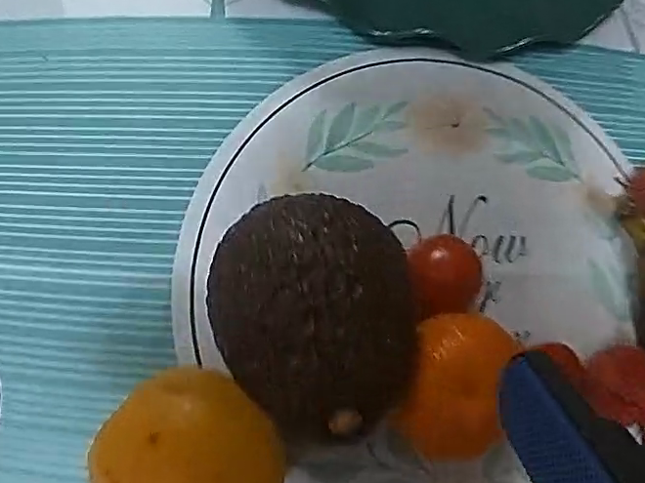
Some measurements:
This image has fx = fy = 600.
Which direction, right or left, must x grow across the image so that the orange fruit @ (449, 416) gets a larger x than the avocado? -> right
If the wrist camera were aimed at the avocado, which way should it pan to aim at the orange fruit @ (449, 416), left or right? -> right
